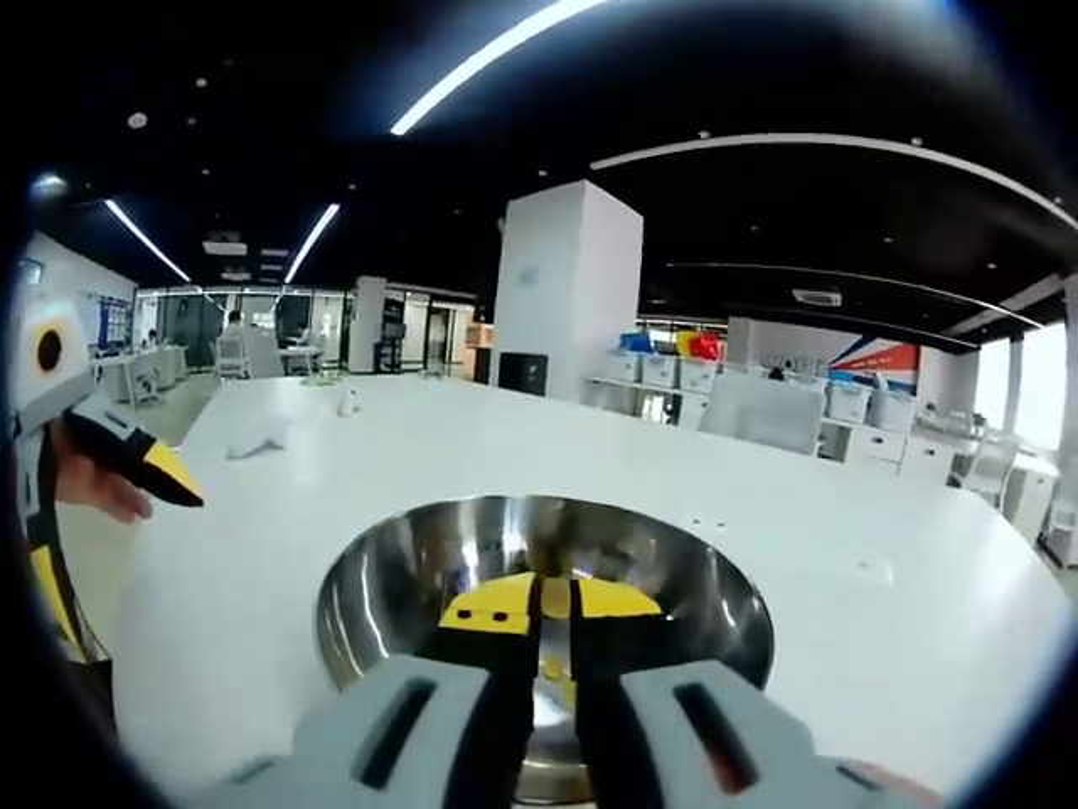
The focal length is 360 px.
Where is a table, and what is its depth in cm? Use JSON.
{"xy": [304, 454], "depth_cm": 47.9}
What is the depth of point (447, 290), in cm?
572.3
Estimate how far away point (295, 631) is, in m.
0.157
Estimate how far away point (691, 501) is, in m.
0.467
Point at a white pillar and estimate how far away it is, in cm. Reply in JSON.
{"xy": [565, 287], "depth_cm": 288.9}
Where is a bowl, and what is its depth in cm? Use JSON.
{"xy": [672, 572], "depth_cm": 17.5}
